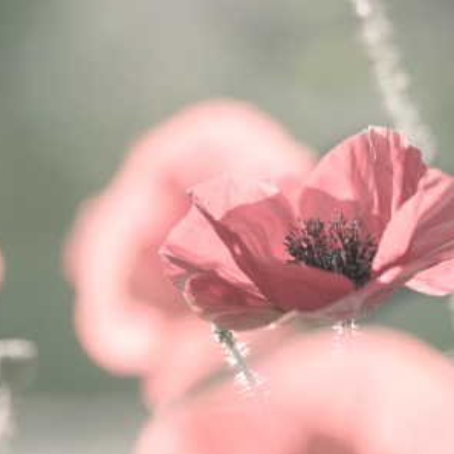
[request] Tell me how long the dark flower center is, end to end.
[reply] roughly 18 millimetres
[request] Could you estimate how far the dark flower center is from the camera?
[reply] roughly 207 millimetres
